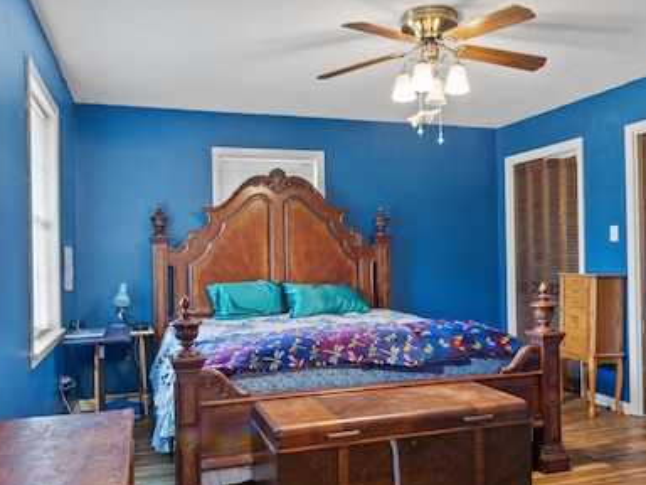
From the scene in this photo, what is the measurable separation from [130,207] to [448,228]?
9.78ft

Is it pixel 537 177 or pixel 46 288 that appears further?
pixel 537 177

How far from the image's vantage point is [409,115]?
17.1 ft

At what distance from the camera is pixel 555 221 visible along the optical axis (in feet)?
16.7

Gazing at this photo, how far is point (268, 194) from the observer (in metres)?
4.90

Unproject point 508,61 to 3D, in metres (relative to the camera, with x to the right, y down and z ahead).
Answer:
(0.96, -0.94, 2.98)

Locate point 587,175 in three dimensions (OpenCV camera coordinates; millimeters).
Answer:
(2169, -544, 4697)

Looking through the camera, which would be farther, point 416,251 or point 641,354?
point 416,251

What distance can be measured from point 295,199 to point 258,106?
0.84 m

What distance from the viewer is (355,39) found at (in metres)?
3.38

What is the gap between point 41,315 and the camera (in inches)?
132

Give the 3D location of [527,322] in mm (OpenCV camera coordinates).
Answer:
(1970, 771, 5516)

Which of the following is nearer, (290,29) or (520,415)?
(520,415)

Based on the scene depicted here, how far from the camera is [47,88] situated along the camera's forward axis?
10.7ft

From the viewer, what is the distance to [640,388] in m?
4.24

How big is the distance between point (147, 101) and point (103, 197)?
87 centimetres

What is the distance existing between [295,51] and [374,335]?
5.95ft

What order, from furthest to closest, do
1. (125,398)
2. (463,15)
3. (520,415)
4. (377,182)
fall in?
(377,182), (125,398), (463,15), (520,415)

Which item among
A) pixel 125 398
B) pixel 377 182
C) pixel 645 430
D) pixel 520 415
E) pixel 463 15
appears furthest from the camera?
pixel 377 182

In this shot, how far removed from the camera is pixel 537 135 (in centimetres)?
529

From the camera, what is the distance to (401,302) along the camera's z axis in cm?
546

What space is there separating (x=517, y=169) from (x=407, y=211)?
3.82 feet

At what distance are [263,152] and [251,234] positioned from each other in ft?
2.61
